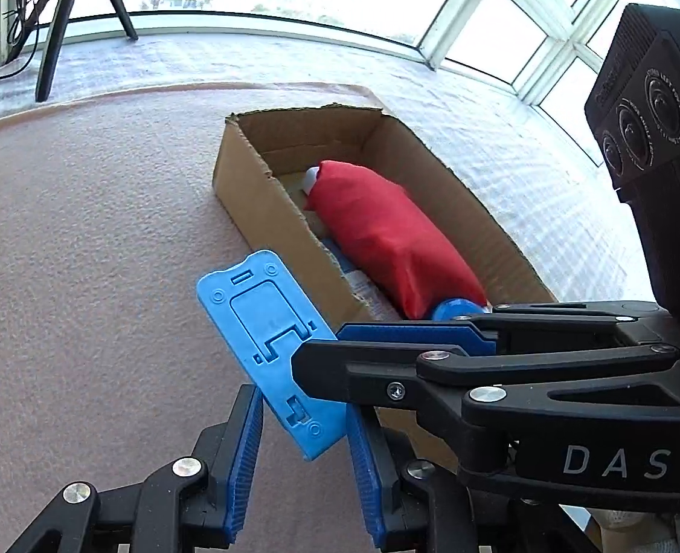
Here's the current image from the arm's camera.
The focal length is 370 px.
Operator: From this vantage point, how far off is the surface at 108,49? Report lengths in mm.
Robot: 337mm
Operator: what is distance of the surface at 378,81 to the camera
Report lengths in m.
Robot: 0.571m
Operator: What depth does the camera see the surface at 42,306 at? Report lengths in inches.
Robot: 6.2in
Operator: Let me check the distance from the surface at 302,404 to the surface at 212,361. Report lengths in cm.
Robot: 8.9cm
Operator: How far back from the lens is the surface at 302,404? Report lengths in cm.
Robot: 12.2cm
